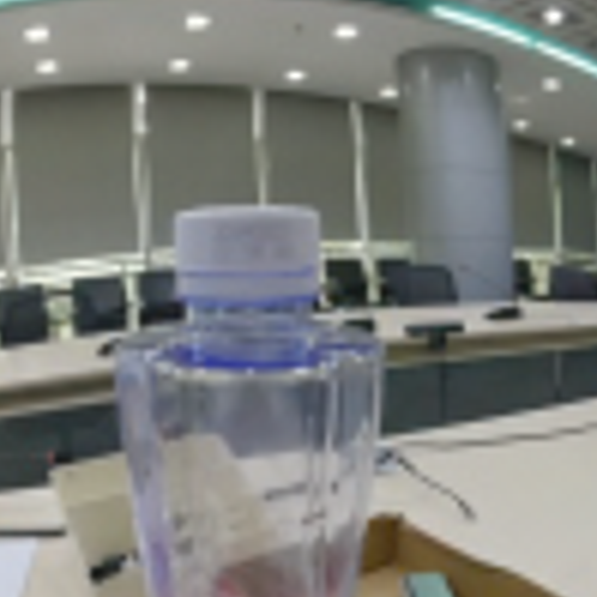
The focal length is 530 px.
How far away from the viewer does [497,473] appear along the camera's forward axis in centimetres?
78.9

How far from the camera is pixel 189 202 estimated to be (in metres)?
5.550

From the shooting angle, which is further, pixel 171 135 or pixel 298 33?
pixel 171 135

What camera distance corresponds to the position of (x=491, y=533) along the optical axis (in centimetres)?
60.4

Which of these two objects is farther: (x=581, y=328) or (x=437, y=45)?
(x=437, y=45)

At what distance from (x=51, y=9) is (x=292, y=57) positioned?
243.2 centimetres

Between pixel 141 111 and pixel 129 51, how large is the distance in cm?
103.2

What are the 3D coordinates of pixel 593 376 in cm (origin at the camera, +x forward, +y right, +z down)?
(341.8, 218.4, 45.4)

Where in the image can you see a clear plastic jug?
(250, 569)

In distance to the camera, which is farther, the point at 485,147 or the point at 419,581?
the point at 485,147

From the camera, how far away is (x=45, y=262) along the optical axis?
15.746 feet

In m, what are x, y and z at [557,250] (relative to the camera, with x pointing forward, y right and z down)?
(8.009, 4.280, -1.002)

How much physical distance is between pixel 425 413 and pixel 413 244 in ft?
6.725

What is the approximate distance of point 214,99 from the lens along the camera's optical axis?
5.586 m

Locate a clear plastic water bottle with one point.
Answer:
(256,503)

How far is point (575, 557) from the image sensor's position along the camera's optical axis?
52.6cm

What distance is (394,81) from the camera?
558.8 cm

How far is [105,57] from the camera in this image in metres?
4.212

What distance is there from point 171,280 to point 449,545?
4842 mm
